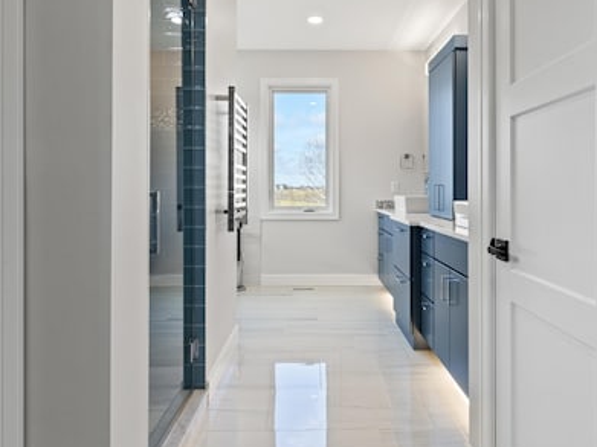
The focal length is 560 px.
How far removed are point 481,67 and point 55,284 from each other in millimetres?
1442

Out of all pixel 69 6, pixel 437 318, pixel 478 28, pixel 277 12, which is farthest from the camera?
pixel 277 12

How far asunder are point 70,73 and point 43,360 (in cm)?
70

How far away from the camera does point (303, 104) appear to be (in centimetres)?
617

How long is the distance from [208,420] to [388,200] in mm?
3843

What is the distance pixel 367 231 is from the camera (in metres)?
6.15

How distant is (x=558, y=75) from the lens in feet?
4.31

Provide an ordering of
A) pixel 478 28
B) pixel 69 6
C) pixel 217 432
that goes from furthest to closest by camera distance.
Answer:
pixel 217 432
pixel 478 28
pixel 69 6

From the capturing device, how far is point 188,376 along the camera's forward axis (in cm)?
286

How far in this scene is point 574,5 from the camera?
124 centimetres

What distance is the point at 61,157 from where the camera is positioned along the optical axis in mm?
1387

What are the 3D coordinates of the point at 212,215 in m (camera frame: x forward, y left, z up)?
(3.00, 0.45, 0.04)

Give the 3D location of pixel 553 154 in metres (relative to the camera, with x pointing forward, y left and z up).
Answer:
(1.38, -0.64, 0.17)

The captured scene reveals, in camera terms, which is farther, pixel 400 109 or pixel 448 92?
pixel 400 109

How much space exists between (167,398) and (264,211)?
3.82 metres

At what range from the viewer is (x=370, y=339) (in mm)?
4046

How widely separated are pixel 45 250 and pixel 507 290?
128 cm

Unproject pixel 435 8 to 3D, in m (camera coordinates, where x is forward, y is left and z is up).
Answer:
(4.59, -1.16, 1.82)

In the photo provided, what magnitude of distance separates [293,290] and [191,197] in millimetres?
3264

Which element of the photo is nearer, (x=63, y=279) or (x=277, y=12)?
(x=63, y=279)

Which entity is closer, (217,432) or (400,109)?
(217,432)

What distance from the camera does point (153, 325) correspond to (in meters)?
2.22

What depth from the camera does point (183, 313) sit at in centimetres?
276
